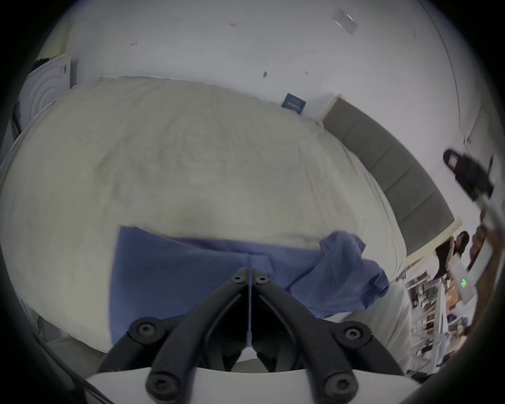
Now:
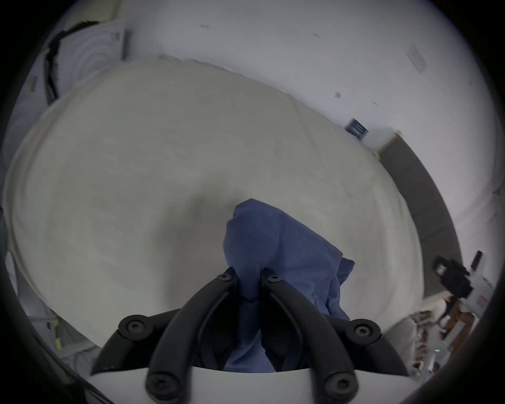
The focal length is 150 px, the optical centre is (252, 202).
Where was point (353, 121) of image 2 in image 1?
[289, 95]
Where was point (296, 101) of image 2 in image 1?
[218, 89]
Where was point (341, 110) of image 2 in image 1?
[273, 88]
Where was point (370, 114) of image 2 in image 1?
[305, 85]
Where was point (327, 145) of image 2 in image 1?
[238, 113]
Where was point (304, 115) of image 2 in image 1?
[221, 96]
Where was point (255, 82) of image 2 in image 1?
[178, 81]
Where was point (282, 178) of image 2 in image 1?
[157, 139]
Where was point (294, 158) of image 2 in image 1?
[180, 124]
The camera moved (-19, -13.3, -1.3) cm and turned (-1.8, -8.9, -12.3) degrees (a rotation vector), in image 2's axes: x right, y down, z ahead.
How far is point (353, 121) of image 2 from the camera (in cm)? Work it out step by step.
In image 1: (289, 95)
Lens distortion: too large to triangulate
Depth ≈ 86.9 cm
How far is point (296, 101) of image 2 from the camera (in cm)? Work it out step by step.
In image 1: (218, 89)
Lens distortion: too large to triangulate
Depth ≈ 70.5 cm
